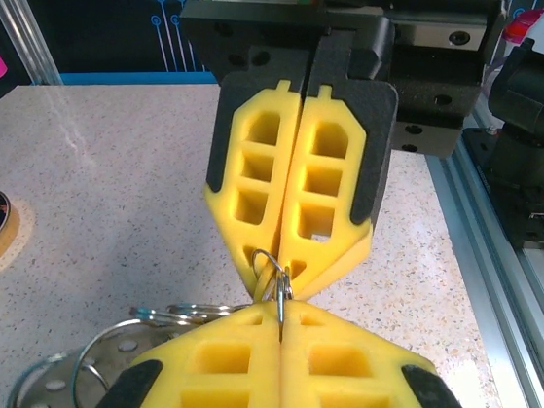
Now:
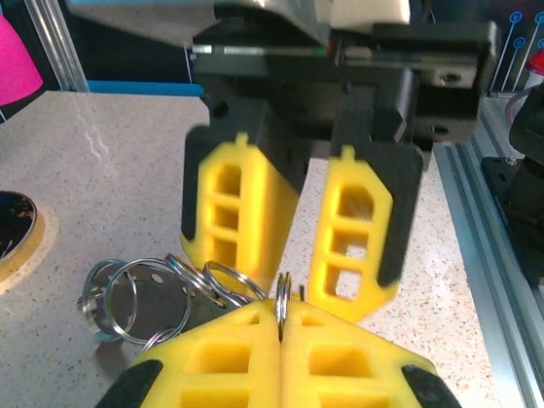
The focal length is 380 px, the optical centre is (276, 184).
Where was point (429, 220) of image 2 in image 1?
[413, 192]
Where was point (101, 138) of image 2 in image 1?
[76, 130]
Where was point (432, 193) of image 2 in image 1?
[415, 166]
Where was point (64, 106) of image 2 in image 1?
[37, 100]
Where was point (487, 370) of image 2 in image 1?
[475, 334]
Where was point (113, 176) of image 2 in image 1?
[90, 167]
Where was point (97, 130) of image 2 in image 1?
[72, 122]
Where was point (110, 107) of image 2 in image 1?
[84, 99]
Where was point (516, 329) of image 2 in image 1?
[502, 292]
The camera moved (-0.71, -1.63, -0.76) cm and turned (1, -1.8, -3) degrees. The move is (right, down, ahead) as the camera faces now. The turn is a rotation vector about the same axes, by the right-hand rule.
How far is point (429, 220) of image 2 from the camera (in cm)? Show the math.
In image 1: (413, 192)
Lens distortion: small
Without the rotation = (413, 192) rotated by (-1, 1.8, 3) degrees = (426, 206)
Parallax in y = 206 - 220 = -14 px
Pixels from centre = 206 - 184 = 22 px
Depth = (focal length × move down - pixels from centre × move ahead) / parallax = (380 × (-1.63) - 22 × (-0.76)) / (-14) = (-619.4 - (-16.72)) / (-14) = -602.68 / (-14) = 43.0 cm
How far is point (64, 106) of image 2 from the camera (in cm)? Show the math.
In image 1: (37, 100)
Lens distortion: small
Without the rotation = (37, 100) rotated by (-1, 1.8, 3) degrees = (59, 97)
Parallax in y = 97 - 106 = -9 px, too small to triangulate
Estimated depth ≈ 67.5 cm
